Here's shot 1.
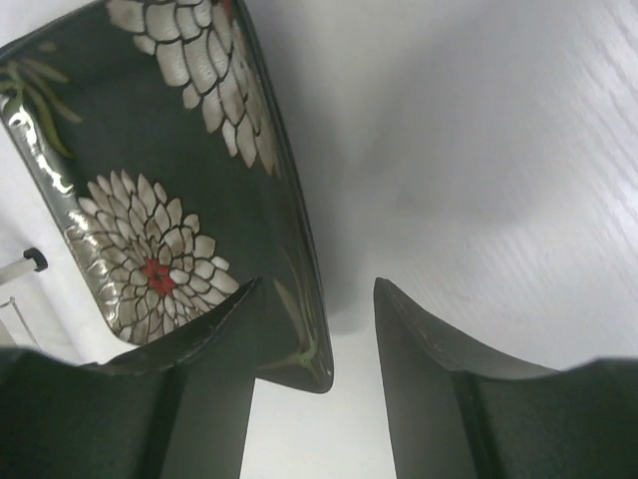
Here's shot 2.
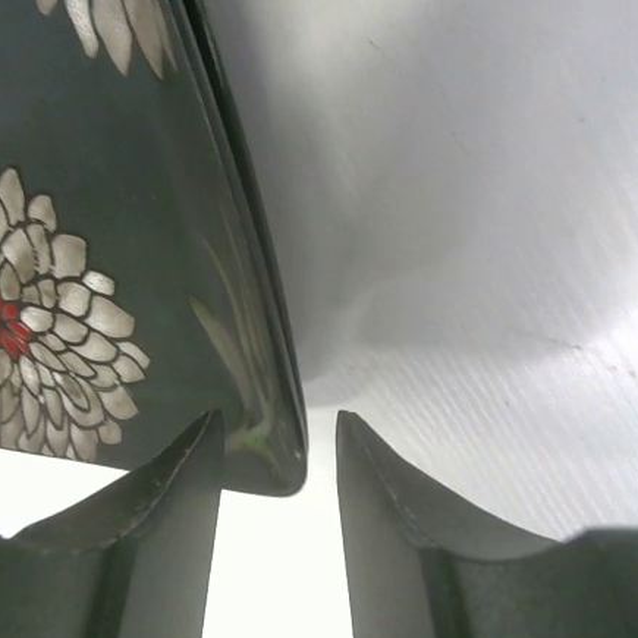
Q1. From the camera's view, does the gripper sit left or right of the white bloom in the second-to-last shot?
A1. right

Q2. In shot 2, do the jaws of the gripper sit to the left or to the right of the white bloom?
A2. right

